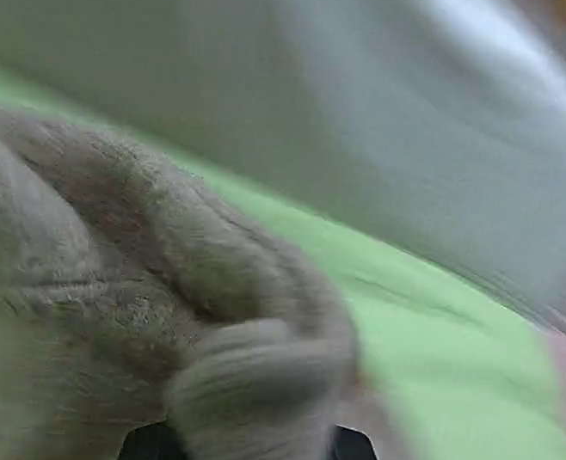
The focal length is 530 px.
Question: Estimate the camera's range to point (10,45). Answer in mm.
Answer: 324 millimetres.

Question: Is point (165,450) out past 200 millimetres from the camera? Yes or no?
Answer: No.

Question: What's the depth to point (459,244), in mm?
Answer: 629 millimetres.

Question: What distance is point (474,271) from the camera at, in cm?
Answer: 66.5 centimetres.

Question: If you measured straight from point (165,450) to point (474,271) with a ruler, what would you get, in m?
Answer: 0.644 metres.

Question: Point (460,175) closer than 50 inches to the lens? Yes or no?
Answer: Yes.

